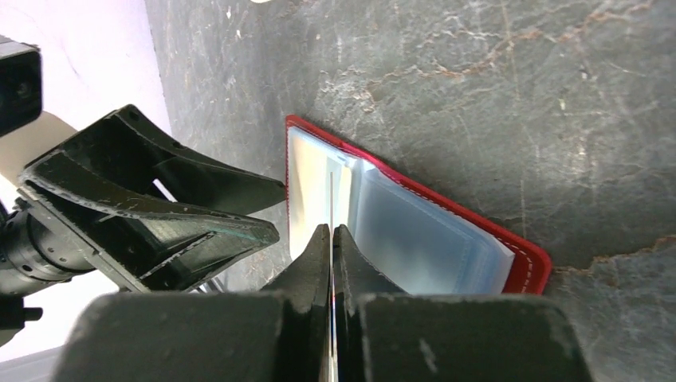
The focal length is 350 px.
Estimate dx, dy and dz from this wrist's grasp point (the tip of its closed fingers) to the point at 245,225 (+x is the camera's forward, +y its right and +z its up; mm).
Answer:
(44, -50, -2)

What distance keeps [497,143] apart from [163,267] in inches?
7.26

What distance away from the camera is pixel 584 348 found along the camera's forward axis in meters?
0.09

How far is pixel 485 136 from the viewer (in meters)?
0.10

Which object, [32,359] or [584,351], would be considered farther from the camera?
[32,359]

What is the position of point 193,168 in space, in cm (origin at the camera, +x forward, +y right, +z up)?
(22.7, -9.5, 1.6)

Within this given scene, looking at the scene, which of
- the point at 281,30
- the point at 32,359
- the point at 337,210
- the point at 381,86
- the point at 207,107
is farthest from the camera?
the point at 32,359

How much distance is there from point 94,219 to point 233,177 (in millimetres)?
82

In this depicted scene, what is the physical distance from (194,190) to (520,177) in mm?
204

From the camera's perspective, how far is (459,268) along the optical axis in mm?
113

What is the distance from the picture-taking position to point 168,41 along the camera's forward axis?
528mm

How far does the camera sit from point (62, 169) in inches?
6.54

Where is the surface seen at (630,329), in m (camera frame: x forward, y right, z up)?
(0.083, 0.071, -0.033)

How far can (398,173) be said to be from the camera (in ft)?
0.46

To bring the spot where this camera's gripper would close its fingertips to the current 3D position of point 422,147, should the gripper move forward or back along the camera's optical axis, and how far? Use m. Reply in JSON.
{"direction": "back", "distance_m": 0.021}

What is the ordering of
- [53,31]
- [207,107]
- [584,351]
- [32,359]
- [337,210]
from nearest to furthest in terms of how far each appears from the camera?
[584,351]
[337,210]
[207,107]
[32,359]
[53,31]

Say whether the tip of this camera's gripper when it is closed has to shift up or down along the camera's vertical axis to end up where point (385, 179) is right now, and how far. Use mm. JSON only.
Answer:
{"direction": "up", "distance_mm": 22}

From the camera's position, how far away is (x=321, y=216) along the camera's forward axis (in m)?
0.18

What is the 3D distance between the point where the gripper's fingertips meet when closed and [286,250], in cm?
13.1

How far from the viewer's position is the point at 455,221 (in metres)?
0.11

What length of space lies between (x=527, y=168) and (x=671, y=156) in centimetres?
3.0

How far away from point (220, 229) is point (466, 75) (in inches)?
5.74

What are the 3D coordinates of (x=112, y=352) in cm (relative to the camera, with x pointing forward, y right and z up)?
(3.1, -2.0, -1.5)

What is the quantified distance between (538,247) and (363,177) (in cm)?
7.4

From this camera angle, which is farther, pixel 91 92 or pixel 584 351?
pixel 91 92

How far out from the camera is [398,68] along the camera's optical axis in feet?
0.43

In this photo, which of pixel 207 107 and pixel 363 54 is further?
pixel 207 107
